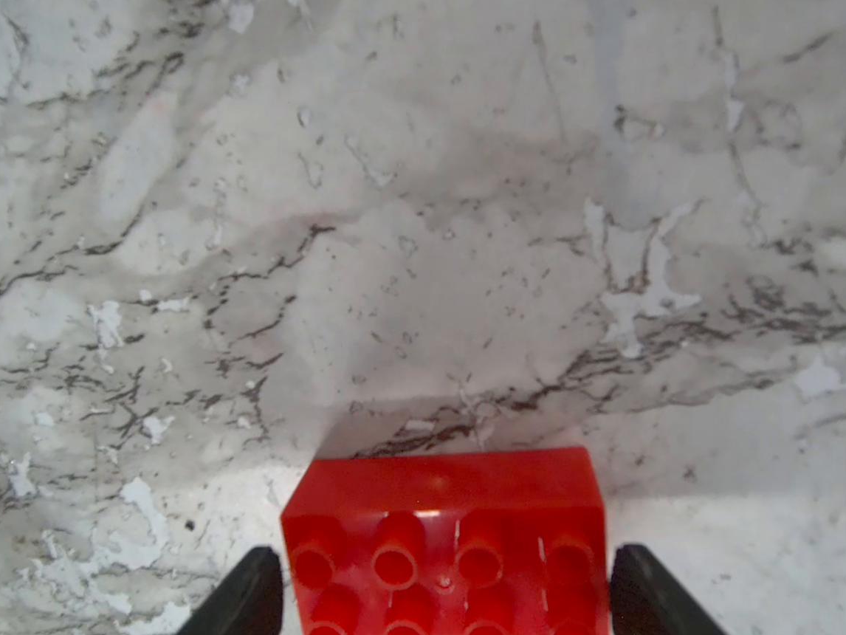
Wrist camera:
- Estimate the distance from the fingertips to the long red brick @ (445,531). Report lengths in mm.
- About 9 mm.
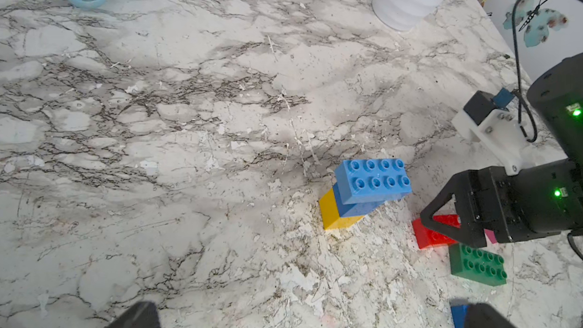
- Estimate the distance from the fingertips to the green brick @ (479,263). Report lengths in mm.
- About 342 mm.
